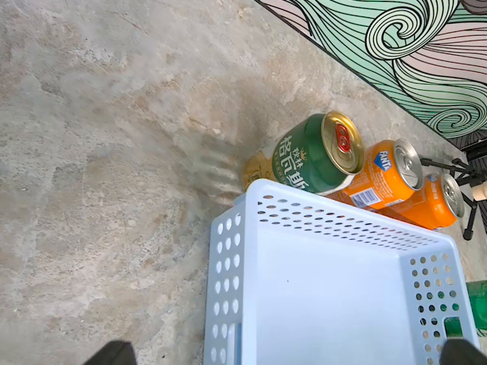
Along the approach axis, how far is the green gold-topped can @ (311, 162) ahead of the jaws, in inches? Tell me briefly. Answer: Looks like 6.9 in.
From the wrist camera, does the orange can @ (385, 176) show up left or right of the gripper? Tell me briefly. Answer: right
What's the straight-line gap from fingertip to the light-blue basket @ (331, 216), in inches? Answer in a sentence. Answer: The light-blue basket is 8.5 in away.
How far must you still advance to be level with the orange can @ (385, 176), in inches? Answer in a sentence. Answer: That'd be 8.9 in.
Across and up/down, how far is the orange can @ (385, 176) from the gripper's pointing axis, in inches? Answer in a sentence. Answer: In gripper coordinates, pointing the fingers straight at the orange can @ (385, 176) calls for a shift of 3.9 in to the right and 2.4 in down.
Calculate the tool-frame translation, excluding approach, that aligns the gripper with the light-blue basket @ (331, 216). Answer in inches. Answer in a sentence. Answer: The alignment correction needed for the light-blue basket @ (331, 216) in the gripper's frame is 1.7 in to the right and 3.3 in down.
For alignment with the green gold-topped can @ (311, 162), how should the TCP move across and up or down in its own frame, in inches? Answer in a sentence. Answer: It's 0.8 in to the right and 0.8 in down.
